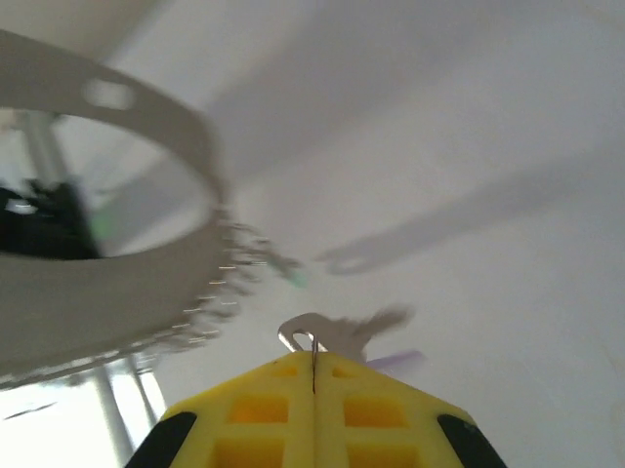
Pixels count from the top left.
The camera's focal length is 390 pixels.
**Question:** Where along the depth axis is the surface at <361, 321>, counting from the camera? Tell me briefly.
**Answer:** Around 0.252 metres.

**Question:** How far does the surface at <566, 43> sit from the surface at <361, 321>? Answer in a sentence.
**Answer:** My estimate is 0.228 metres.

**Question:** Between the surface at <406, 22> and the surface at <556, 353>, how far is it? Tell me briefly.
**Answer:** Roughly 0.267 metres in a straight line.

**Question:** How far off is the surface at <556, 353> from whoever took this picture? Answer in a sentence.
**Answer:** The camera is 0.202 metres from the surface at <556, 353>.

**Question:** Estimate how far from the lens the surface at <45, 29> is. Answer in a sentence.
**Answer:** The camera is 0.518 metres from the surface at <45, 29>.

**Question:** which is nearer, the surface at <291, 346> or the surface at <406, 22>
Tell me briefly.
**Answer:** Going with the surface at <291, 346>.

